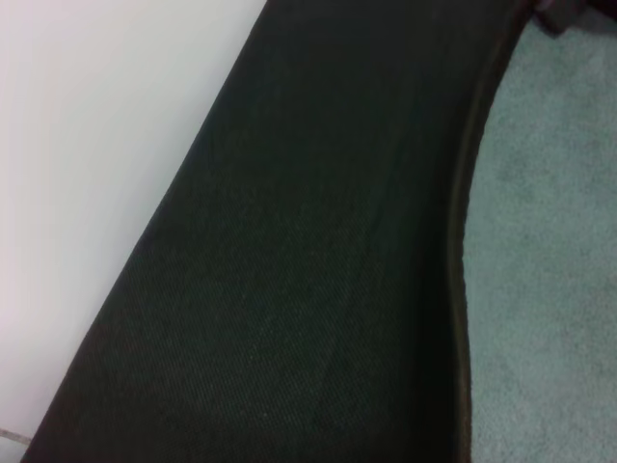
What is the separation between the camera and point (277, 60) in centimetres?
41.4

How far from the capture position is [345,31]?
0.411 metres

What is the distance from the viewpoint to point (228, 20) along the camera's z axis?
1.355ft

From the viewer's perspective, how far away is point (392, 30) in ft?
1.310

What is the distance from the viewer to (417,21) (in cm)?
39.7

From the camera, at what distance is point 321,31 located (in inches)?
16.39

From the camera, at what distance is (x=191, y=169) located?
15.13 inches

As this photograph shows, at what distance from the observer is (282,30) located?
0.427 meters

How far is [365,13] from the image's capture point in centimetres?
41.3
